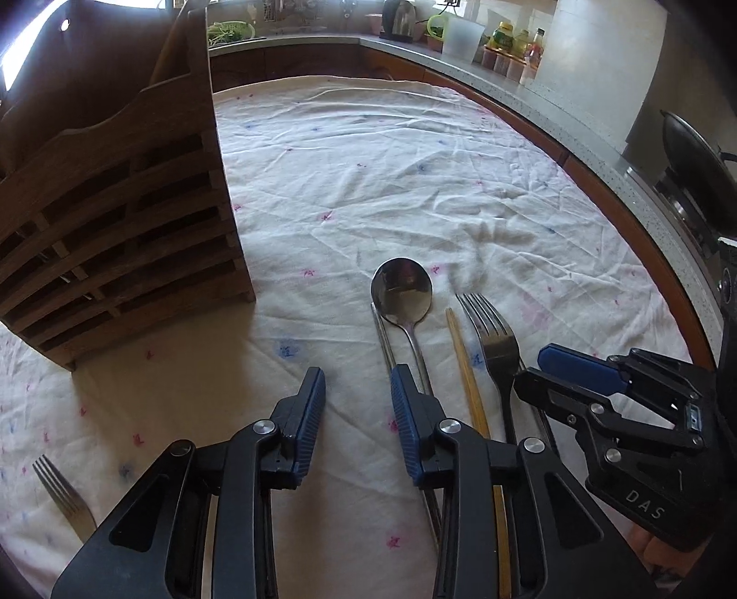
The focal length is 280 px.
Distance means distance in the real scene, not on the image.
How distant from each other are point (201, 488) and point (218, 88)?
1152mm

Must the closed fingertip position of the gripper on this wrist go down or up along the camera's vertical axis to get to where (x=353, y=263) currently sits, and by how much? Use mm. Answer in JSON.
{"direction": "up", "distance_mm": 58}

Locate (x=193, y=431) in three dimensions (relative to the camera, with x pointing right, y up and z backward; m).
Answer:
(-0.073, -0.059, -0.105)

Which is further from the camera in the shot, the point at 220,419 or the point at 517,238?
the point at 517,238

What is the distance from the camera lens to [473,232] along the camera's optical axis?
192 mm

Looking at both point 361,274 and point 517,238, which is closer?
point 361,274

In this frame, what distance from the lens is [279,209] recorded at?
0.609ft

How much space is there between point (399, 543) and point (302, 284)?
139 millimetres

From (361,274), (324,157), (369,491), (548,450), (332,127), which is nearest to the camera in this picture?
(548,450)

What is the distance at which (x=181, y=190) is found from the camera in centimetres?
8.0

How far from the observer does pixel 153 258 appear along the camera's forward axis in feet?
0.304

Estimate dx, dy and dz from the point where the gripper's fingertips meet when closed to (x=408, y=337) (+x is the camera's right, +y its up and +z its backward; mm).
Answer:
(28, 17, -12)

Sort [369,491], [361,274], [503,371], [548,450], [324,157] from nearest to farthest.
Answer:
1. [548,450]
2. [369,491]
3. [503,371]
4. [361,274]
5. [324,157]

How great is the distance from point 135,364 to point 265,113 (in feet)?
1.006

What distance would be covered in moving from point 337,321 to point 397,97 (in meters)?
0.377

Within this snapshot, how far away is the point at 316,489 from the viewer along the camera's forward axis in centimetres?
10.0

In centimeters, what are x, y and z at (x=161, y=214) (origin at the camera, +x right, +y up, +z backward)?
(-6.9, 3.1, -8.1)

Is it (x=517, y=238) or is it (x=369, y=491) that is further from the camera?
(x=517, y=238)

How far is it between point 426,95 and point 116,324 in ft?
1.622

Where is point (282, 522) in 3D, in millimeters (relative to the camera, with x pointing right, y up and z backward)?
(-30, -91, -89)

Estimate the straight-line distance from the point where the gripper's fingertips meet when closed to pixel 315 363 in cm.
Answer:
1.9

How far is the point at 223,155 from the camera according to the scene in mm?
222

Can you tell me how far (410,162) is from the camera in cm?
23.7

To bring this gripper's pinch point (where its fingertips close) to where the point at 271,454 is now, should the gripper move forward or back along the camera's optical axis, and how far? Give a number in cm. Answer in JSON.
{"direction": "back", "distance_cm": 5.7}

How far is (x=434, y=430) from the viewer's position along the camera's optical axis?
7.8 cm

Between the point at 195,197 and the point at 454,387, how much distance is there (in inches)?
5.49

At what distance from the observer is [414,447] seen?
0.074 metres
